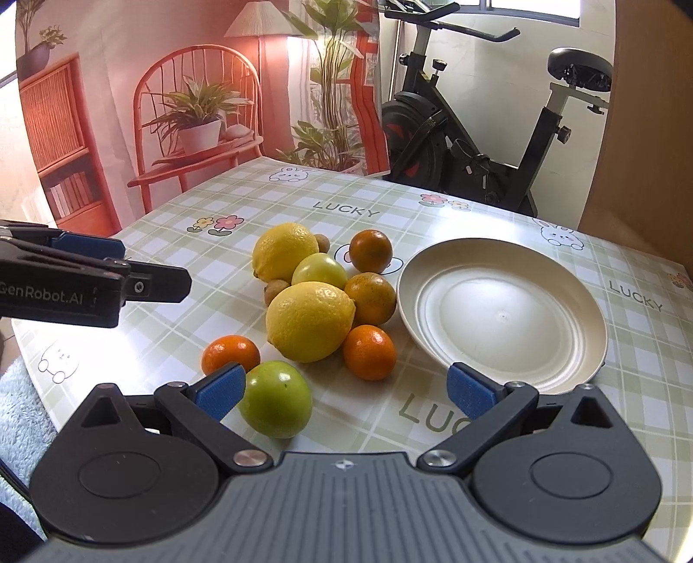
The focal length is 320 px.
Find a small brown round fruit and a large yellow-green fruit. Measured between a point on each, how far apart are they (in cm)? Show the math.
Small brown round fruit: pixel (369, 247), depth ≈ 29.7 cm
Large yellow-green fruit: pixel (309, 319), depth ≈ 21.0 cm
Offset across the image ≈ 7.4 cm
Depth offset = 29.7 - 21.0 = 8.7 cm
Distance = √(offset across the image² + depth offset²) = √(7.4² + 8.7²) = 11.4 cm
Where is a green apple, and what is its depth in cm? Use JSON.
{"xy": [275, 405], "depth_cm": 17.1}
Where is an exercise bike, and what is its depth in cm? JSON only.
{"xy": [434, 155], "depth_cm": 112.0}
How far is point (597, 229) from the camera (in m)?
0.486
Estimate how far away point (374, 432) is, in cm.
19.1
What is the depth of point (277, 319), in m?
0.217
